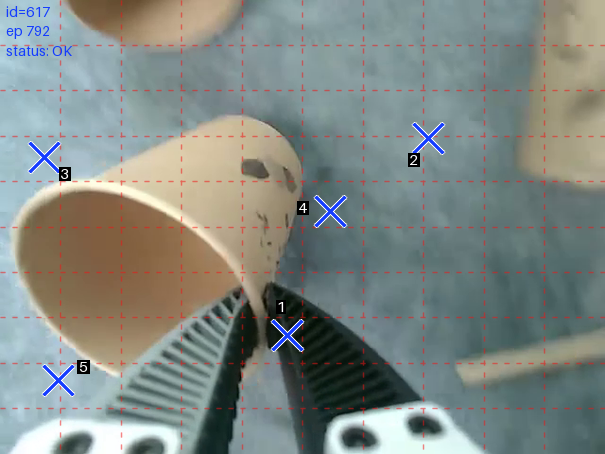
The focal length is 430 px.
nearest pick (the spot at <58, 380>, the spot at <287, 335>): The spot at <287, 335>
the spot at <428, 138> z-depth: 17.2 centimeters
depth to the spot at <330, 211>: 17.7 centimeters
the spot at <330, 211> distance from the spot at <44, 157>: 12.4 centimeters
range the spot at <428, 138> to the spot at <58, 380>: 19.2 centimeters
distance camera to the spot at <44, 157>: 18.4 centimeters
